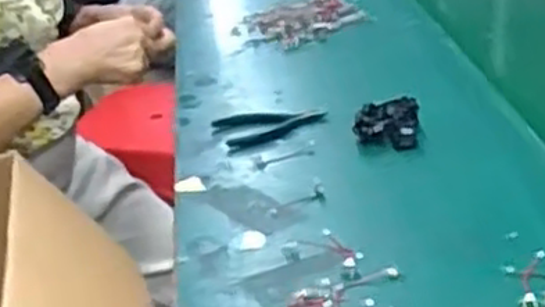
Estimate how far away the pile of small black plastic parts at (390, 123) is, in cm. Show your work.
Opposite edges: (352, 124), (420, 124)
Actual size parallel to the image plane ~ 6.6 cm
Size in the image = 420 - 352 = 68 px
Focal length ~ 910 px
Depth = focal length * actual size / size in the image = 910 * 6.6 / 68 = 88.3 cm
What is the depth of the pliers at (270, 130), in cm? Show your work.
Opposite edges: (224, 144), (326, 117)
Actual size parallel to the image plane ~ 10.8 cm
Size in the image = sqrt((326 - 224)**2 + (144 - 117)**2) = 106 px
Depth = focal length * actual size / size in the image = 910 * 10.8 / 106 = 92.7 cm
